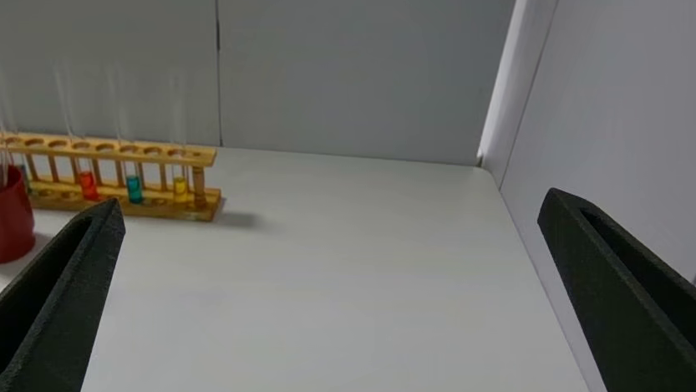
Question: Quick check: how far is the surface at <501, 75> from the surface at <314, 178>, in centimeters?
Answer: 30.1 centimeters

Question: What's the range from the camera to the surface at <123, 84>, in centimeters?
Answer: 80.6 centimeters

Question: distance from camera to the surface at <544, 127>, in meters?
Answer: 0.678 meters

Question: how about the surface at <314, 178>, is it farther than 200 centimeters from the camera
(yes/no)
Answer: No

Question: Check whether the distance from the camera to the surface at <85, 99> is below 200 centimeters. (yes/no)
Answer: Yes

